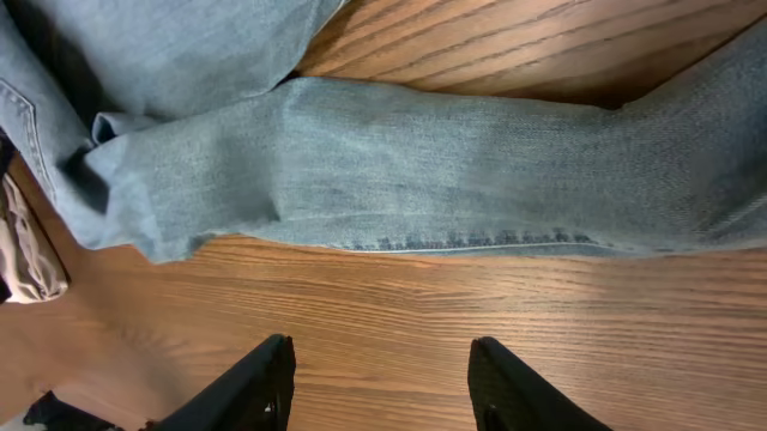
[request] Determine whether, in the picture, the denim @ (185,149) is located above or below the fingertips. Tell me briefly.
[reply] In the picture, the denim @ (185,149) is above the fingertips.
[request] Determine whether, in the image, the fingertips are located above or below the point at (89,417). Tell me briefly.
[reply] The fingertips appear above the point at (89,417) in the image.
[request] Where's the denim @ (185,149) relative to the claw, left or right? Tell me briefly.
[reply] The denim @ (185,149) lies to the gripper's left.
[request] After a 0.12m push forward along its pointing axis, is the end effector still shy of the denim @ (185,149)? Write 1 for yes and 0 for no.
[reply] 1
